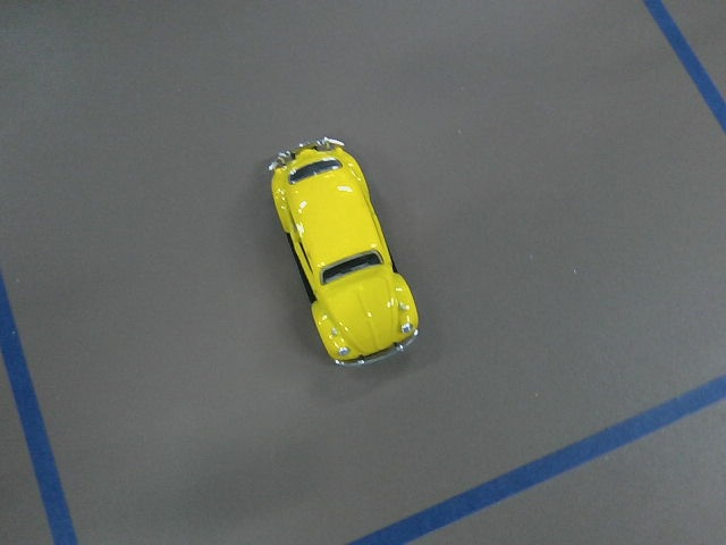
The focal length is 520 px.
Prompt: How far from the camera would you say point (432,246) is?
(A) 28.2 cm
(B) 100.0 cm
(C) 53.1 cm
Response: A

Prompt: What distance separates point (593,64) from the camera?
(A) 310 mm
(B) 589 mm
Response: A

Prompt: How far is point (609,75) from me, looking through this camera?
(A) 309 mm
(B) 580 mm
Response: A

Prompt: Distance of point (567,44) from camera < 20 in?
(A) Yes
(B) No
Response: A

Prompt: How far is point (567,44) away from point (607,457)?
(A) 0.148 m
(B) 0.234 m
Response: B

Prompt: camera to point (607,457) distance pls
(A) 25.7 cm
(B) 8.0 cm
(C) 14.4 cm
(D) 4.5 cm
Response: A

